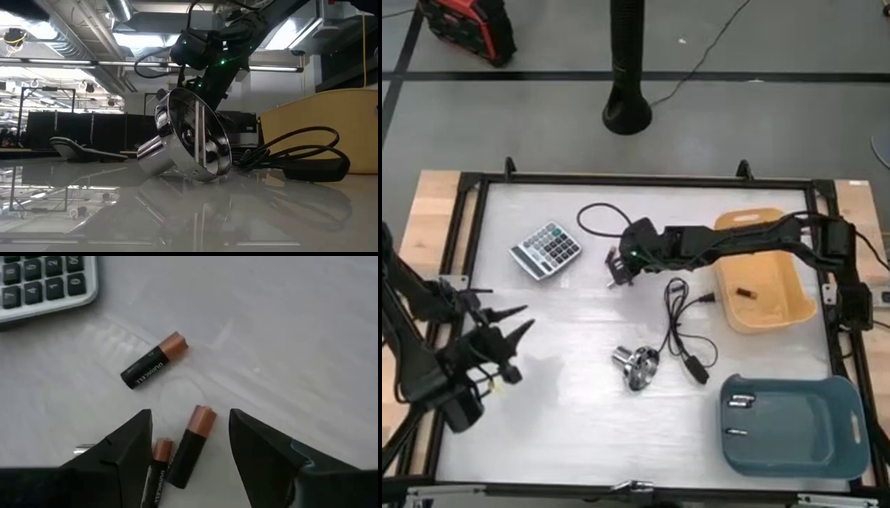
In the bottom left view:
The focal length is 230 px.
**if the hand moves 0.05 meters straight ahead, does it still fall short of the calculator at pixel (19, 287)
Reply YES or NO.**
YES

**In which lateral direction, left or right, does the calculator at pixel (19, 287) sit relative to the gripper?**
left

